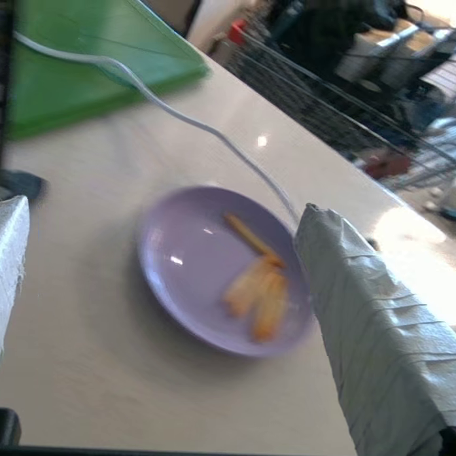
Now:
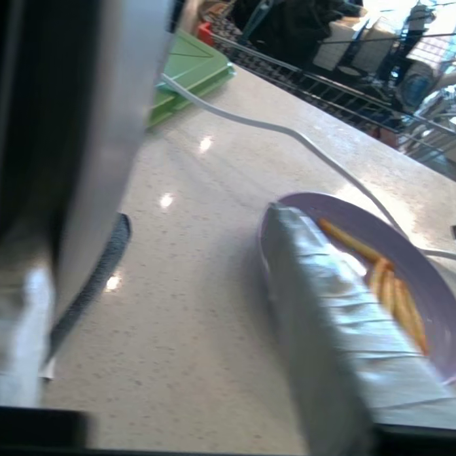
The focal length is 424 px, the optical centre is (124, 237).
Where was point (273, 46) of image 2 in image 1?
[296, 51]
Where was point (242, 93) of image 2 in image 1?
[214, 93]
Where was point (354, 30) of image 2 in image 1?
[379, 45]
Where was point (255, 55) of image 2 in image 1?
[278, 58]
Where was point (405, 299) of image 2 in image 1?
[279, 294]
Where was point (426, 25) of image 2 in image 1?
[455, 49]
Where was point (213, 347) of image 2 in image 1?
[77, 286]
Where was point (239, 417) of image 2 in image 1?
[74, 335]
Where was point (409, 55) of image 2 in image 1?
[424, 77]
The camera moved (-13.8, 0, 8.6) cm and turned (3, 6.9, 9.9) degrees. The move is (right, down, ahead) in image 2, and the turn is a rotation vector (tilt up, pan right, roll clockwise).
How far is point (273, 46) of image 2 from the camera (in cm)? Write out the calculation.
Same point in image 1: (296, 51)
Lens distortion: small
Without the rotation = (296, 51) rotated by (-3, -6.9, -9.9) degrees = (206, 62)
Shift in x = 206 - 273 = -67 px
Pixels from centre = 206 - 124 = 82 px
Depth = (focal length * move right - pixels from centre * move ahead) / shift = (424 * (-13.8) - 82 * 8.6) / (-67) = (-5851.2 - 705.2) / (-67) = -6556.4 / (-67) = 97.9 cm
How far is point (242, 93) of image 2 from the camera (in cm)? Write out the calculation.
Same point in image 1: (214, 93)
Lens distortion: small
Without the rotation = (214, 93) rotated by (-3, -6.9, -9.9) degrees = (138, 111)
Shift in x = 138 - 242 = -104 px
Pixels from centre = 138 - 124 = 14 px
Depth = (focal length * move right - pixels from centre * move ahead) / shift = (424 * (-13.8) - 14 * 8.6) / (-104) = (-5851.2 - 120.4) / (-104) = -5971.6 / (-104) = 57.4 cm
